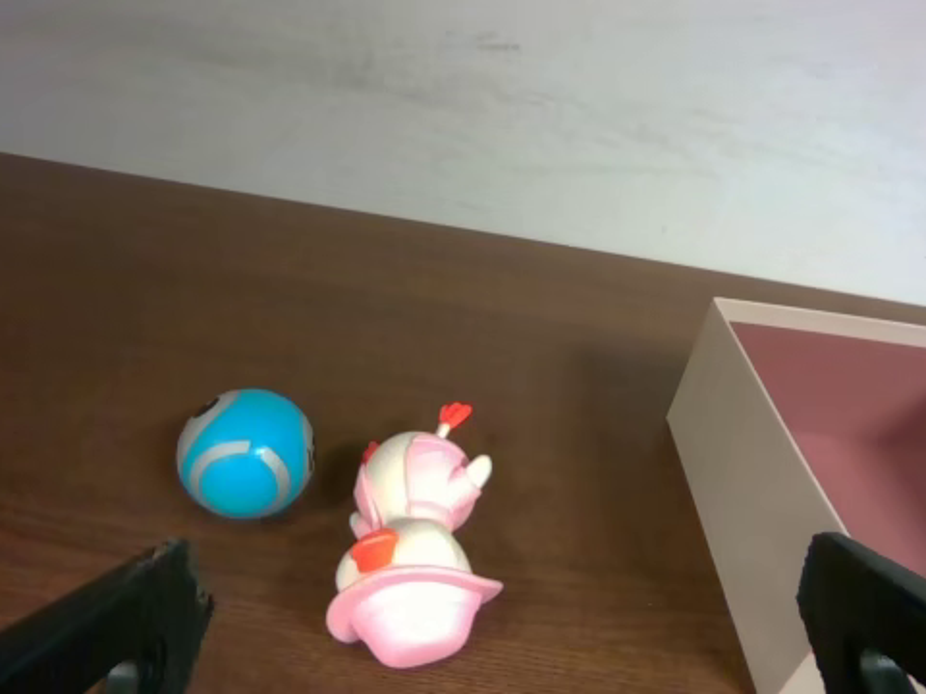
Q1. To push the blue ball toy @ [247, 440] away from the pink-and-white toy @ [411, 596], should I put my hand on the right or left side of the blue ball toy @ [247, 440], as seen from the camera?
A1. Right

Q2. If something is placed just right of the pink-and-white toy @ [411, 596] in the picture, is it on the side of the pink-and-white toy @ [411, 596] that faces the blue ball toy @ [247, 440]?
A2. No

